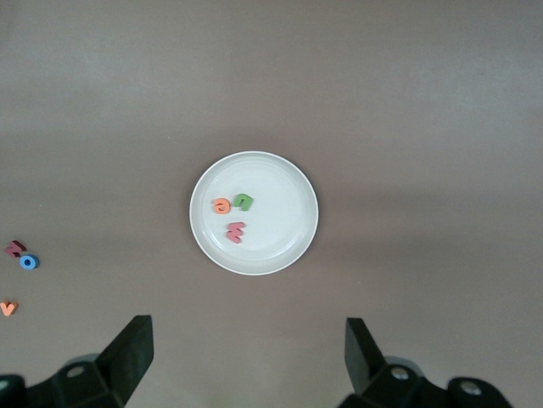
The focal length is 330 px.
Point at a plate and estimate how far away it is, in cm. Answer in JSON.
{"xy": [274, 234], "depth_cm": 53.5}
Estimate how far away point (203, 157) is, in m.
0.51
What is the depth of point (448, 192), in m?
0.53
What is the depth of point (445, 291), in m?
0.56
